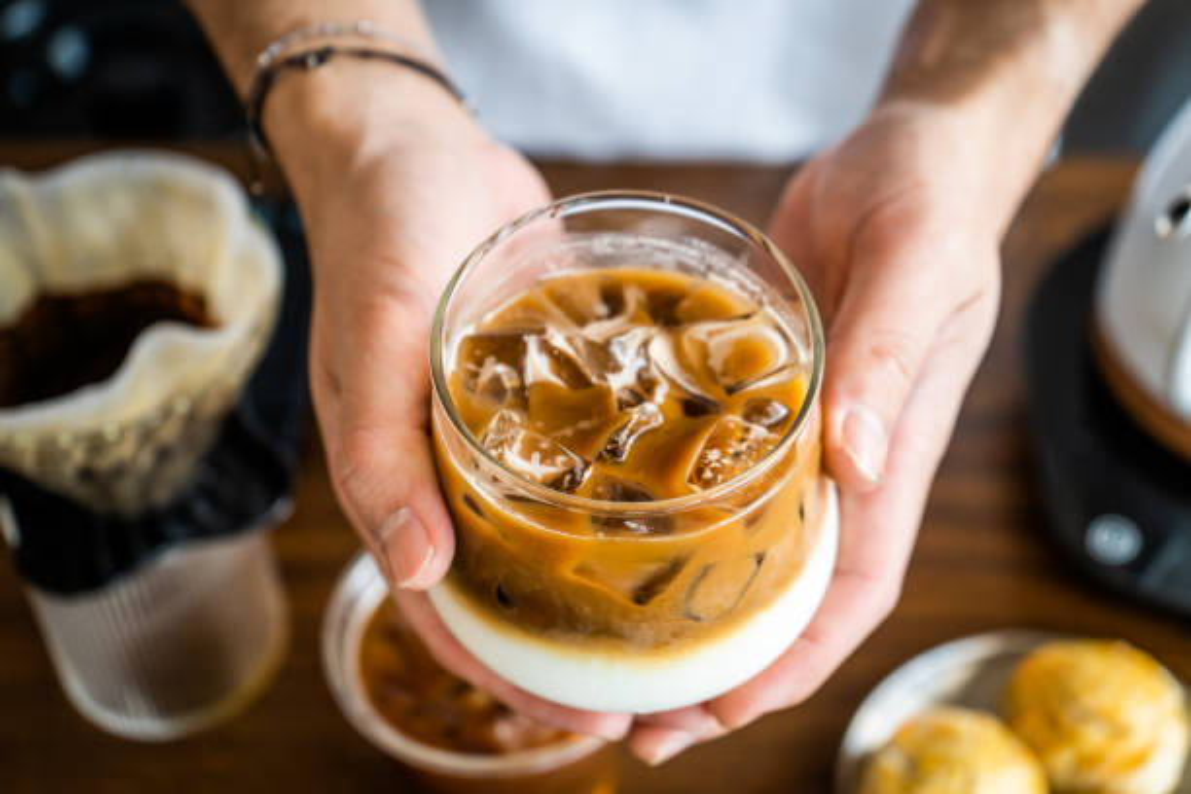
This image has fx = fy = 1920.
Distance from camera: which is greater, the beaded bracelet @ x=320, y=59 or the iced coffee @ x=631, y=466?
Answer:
The beaded bracelet.
